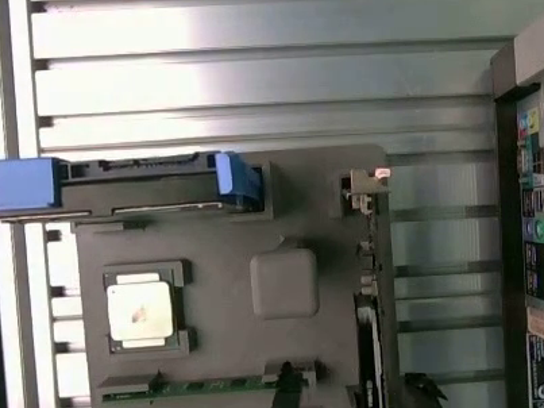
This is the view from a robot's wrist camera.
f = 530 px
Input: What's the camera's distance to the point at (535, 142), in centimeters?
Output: 32.4
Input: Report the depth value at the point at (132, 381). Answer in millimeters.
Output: 363
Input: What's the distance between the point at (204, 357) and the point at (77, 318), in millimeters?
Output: 96
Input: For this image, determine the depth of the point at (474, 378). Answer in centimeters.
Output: 36.7
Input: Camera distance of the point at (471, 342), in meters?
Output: 0.368
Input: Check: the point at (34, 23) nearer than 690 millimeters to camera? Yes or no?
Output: Yes
